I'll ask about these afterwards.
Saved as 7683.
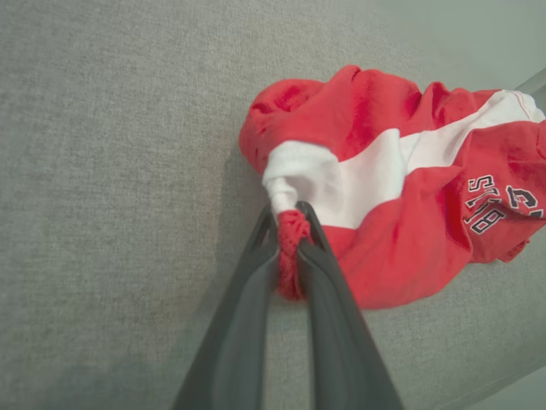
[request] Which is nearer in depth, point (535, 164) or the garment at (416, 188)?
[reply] garment at (416, 188)
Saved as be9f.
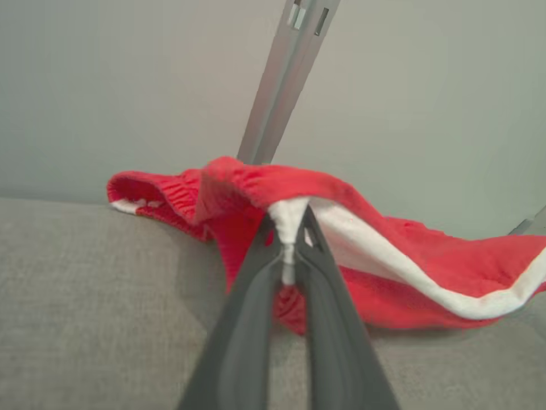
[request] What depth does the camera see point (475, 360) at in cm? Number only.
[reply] 16.6
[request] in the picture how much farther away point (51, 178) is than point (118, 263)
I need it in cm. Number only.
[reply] 28.8
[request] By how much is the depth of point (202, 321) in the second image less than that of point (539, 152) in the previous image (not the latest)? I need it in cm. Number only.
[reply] 5.4
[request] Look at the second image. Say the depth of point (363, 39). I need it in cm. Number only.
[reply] 37.7
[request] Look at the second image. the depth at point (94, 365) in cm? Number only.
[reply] 10.1
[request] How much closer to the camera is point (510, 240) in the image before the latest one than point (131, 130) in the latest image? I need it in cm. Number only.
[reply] 20.8
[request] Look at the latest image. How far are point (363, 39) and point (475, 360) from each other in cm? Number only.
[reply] 39.3
